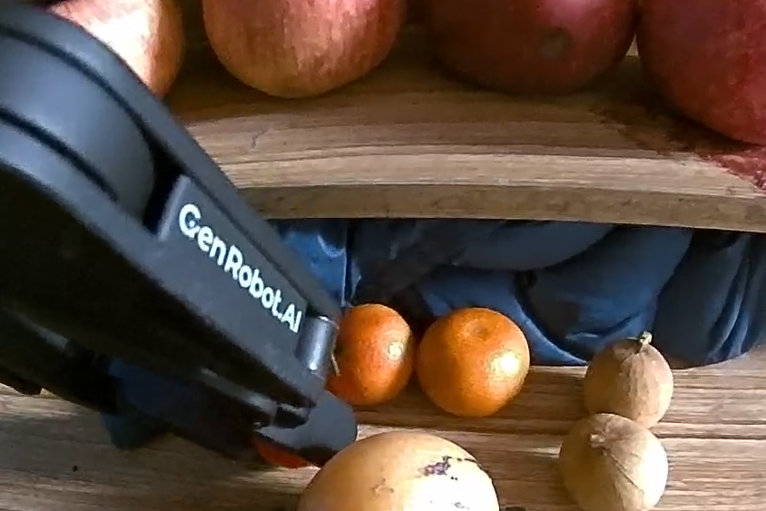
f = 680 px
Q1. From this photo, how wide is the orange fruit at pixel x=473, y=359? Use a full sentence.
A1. From the image, the width of the orange fruit at pixel x=473, y=359 is estimated at 3 cm.

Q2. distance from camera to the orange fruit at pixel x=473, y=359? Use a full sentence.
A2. The estimated depth of the orange fruit at pixel x=473, y=359 from the camera is 19 cm.

